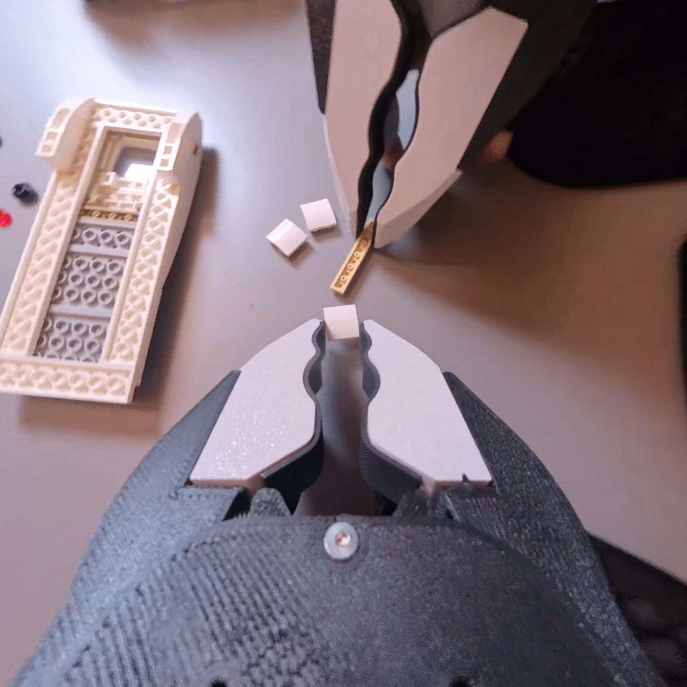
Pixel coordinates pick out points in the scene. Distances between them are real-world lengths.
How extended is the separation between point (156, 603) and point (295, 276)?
0.458 ft

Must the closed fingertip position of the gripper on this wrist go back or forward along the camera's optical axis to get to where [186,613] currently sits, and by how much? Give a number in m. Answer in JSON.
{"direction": "back", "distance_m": 0.103}

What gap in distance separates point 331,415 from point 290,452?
0.254ft

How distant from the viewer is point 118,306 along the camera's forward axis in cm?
13.6

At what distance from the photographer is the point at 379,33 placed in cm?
10.2

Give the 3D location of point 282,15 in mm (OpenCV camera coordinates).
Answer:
(-42, -224, 198)

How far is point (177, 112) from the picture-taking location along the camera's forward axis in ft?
0.53

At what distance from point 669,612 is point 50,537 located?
0.26 m

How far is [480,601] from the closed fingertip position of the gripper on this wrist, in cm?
11.4

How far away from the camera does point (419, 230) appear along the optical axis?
17.0cm

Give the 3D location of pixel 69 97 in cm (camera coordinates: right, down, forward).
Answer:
(-16.6, -14.9, 17.5)

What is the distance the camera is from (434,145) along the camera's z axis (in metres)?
0.12

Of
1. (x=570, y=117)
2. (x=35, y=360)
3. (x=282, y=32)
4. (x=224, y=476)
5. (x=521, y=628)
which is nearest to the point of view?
(x=521, y=628)

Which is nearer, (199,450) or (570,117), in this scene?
(199,450)

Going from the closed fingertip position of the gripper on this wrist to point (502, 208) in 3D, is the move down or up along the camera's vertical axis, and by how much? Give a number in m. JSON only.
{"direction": "up", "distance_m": 0.073}

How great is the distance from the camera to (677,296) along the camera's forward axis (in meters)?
0.17

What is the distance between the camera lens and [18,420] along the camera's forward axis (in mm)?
136

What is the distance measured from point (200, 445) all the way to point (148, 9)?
0.29 m

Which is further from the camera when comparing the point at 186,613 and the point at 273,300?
the point at 273,300

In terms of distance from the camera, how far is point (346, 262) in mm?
158

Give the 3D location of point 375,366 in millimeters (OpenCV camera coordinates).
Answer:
(11, 8, 98)

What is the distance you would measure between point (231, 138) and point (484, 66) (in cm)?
14.4

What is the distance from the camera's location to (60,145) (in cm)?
14.3

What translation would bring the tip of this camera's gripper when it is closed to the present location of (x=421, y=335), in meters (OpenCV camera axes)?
(0.043, 0.005, 0.012)

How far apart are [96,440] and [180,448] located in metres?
0.10

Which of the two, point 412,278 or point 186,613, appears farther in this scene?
point 412,278

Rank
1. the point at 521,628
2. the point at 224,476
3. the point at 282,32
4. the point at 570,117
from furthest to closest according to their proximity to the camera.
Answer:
the point at 282,32, the point at 570,117, the point at 224,476, the point at 521,628
